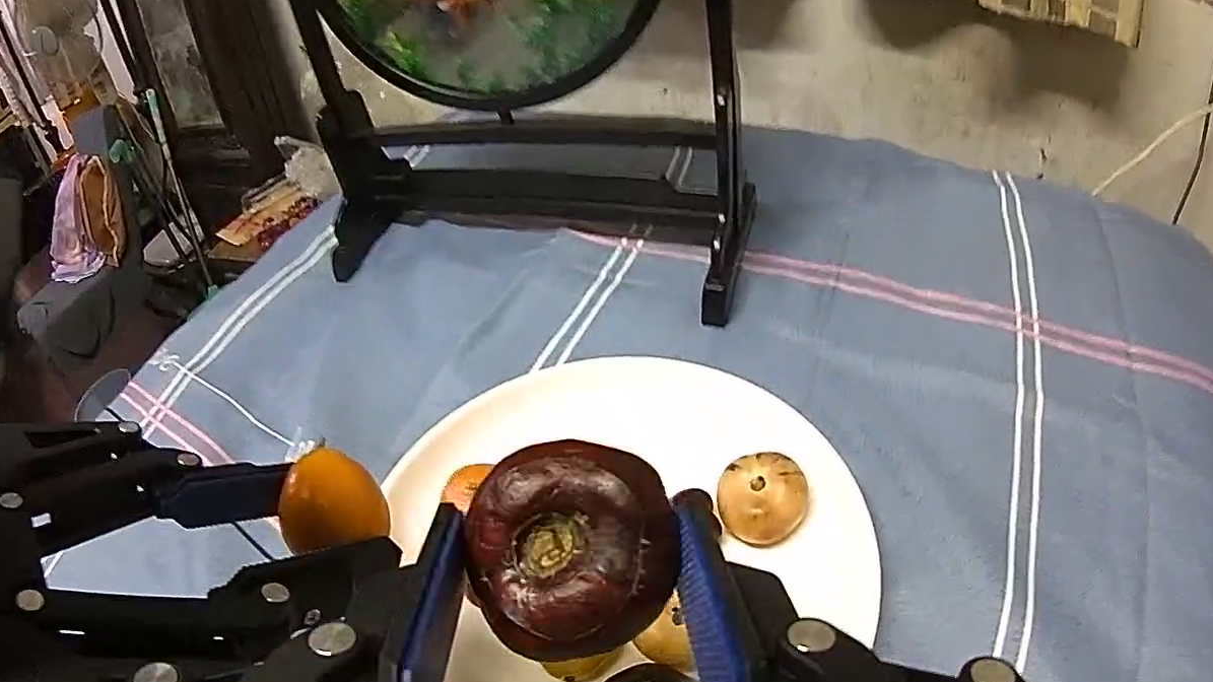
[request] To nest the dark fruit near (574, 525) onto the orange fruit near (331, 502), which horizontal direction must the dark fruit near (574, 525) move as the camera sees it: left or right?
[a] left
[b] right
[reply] a
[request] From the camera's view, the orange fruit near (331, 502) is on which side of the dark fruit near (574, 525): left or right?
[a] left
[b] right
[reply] a
